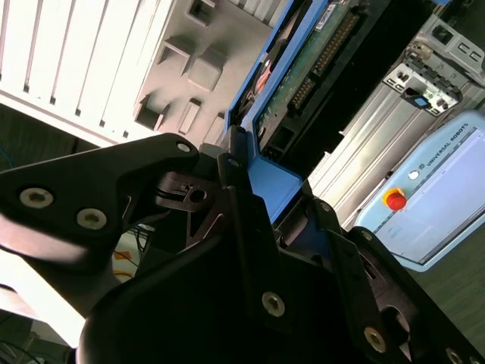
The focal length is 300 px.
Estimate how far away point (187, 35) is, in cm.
41.3
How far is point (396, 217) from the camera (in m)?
0.535
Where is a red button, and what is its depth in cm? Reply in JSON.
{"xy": [396, 201], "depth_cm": 48.7}
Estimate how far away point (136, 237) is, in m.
1.464
